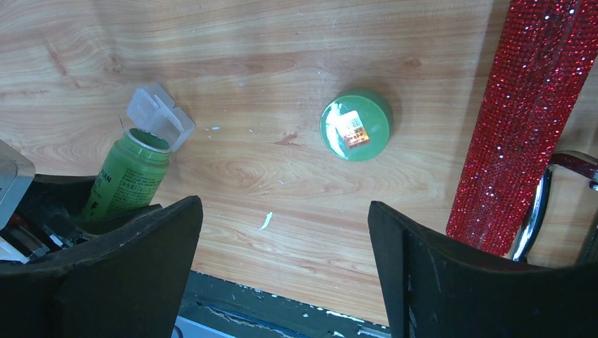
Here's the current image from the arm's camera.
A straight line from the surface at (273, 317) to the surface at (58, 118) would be 37 centimetres long.
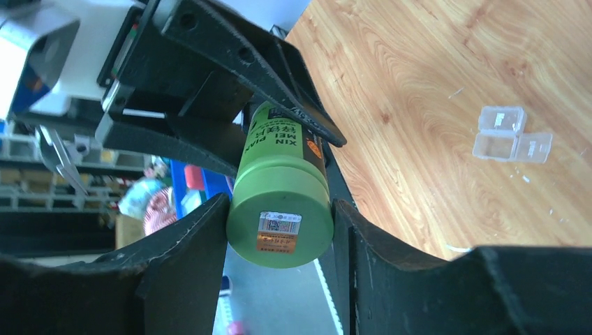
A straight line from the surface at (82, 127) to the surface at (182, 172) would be 49 centimetres long.
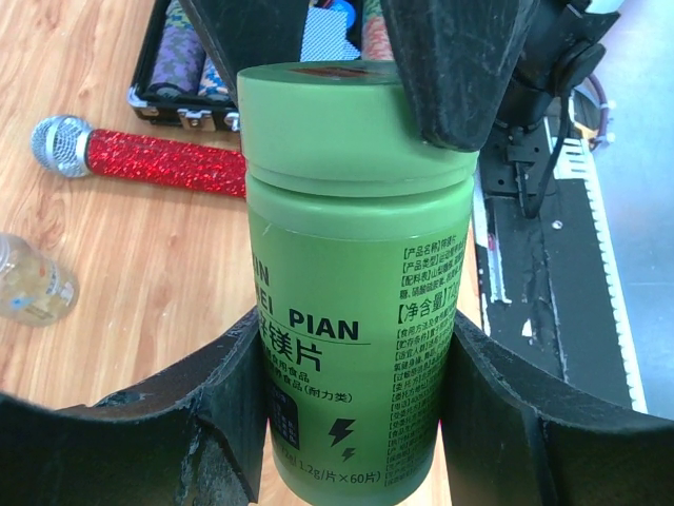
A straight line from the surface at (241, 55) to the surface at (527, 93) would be 36 centimetres long.
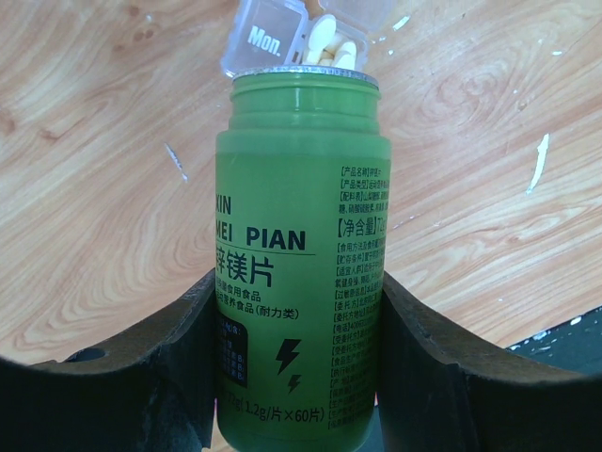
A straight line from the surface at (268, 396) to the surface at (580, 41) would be 22 centimetres long.
